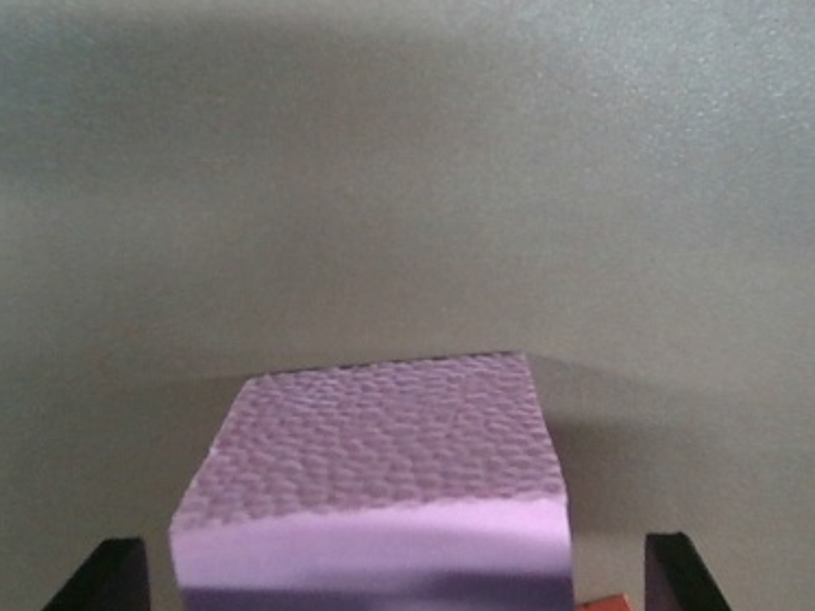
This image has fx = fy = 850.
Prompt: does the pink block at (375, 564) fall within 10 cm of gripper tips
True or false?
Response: True.

